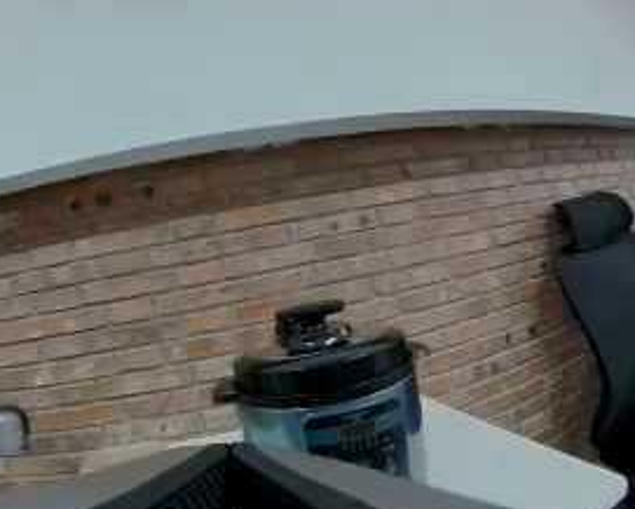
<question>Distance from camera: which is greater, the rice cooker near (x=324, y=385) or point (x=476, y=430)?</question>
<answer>Point (x=476, y=430)</answer>
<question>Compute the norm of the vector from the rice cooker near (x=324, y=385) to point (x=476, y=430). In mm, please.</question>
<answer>Around 392 mm</answer>
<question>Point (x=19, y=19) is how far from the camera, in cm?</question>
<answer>Around 62.4 cm</answer>
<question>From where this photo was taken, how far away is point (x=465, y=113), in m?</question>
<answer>Around 0.964 m</answer>
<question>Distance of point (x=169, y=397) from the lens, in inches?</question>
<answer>Around 29.1 in</answer>
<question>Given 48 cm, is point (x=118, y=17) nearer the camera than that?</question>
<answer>No</answer>
